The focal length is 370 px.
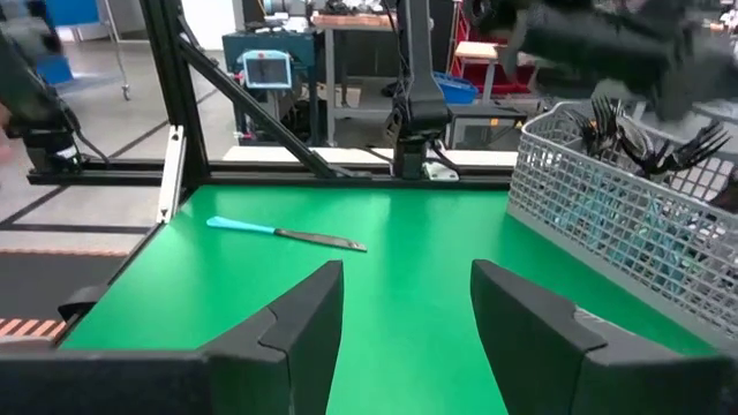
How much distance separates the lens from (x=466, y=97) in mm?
2891

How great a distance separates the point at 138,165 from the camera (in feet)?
2.17

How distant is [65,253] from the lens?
1.83 metres

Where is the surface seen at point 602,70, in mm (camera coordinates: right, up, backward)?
(202, 121, -321)

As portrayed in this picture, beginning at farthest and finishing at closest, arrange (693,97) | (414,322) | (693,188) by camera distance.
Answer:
1. (693,188)
2. (414,322)
3. (693,97)

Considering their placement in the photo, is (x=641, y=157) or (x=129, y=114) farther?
(x=129, y=114)

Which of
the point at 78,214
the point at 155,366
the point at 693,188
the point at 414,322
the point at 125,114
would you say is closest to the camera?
the point at 155,366

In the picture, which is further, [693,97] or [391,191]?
[391,191]

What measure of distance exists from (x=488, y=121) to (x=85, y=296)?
229.4 centimetres

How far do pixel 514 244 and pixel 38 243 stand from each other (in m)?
2.34

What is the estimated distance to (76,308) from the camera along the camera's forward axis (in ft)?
1.28

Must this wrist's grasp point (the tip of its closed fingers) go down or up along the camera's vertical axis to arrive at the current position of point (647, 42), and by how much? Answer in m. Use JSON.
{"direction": "up", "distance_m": 0.154}

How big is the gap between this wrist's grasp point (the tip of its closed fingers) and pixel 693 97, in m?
0.28

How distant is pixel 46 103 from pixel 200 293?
1.491 feet

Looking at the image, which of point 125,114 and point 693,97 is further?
point 125,114

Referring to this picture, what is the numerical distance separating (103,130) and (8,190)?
983mm

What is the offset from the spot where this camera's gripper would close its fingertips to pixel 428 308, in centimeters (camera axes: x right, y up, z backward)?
(5.1, -8.7, -29.1)

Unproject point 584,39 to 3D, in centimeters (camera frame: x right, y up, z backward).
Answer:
(18.2, 14.4, -31.4)

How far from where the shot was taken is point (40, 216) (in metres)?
2.11

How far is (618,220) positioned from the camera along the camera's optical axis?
0.42m

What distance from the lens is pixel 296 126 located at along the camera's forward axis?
293.4 cm

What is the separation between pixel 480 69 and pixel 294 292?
3.53 m

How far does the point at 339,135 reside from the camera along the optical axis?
2907 mm

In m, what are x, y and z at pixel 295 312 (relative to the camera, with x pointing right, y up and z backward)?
(-0.014, -0.020, -0.072)

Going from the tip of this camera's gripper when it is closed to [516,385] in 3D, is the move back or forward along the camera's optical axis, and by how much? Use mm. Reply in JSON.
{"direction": "back", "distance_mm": 31}

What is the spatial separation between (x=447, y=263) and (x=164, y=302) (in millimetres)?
326

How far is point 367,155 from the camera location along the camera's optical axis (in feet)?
2.42
